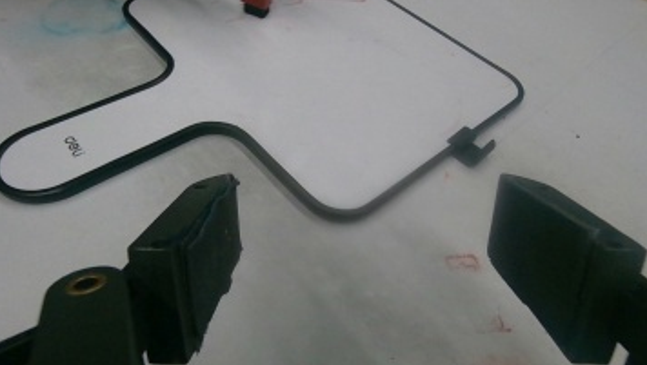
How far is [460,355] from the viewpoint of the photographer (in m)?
0.14

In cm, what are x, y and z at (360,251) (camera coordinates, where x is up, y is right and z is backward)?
(-2.8, 1.5, -15.7)

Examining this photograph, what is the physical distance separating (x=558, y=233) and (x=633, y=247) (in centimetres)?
1.3

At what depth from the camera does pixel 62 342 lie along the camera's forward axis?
54mm

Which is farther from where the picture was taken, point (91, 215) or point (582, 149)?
point (582, 149)

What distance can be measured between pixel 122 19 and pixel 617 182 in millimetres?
289

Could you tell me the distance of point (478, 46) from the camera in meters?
0.26

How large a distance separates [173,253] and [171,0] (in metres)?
0.23

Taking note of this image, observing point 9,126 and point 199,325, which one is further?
point 9,126

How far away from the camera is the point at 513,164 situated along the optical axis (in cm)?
19.8

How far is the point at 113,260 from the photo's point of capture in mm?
144

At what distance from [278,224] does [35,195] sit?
9.4cm

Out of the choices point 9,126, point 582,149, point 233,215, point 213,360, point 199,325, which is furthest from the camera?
point 582,149

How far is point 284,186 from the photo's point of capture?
0.17 metres

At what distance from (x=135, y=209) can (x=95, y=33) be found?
5.06 inches

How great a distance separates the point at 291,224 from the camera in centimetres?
16.2

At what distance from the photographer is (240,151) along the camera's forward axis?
0.598ft

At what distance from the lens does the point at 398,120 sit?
0.663ft

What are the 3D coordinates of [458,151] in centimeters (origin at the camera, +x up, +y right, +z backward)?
(1.5, 6.8, -19.5)

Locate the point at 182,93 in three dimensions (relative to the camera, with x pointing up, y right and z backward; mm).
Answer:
(44, -69, -197)

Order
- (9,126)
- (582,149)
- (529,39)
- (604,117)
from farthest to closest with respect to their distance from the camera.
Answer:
(529,39), (604,117), (582,149), (9,126)

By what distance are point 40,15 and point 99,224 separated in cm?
15.7

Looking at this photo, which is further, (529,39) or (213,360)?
(529,39)
